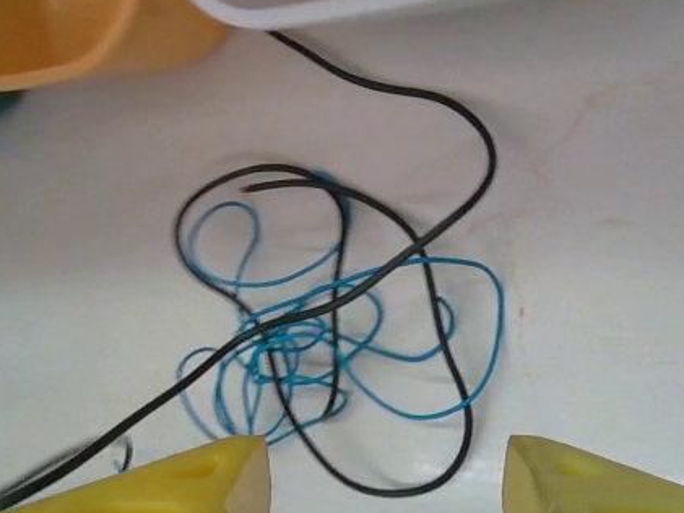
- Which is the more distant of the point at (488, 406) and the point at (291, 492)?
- The point at (291, 492), by depth.
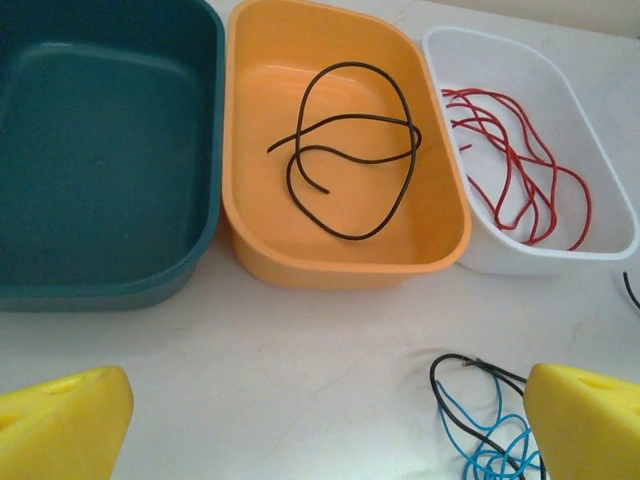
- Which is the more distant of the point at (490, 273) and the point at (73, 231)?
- The point at (490, 273), by depth.
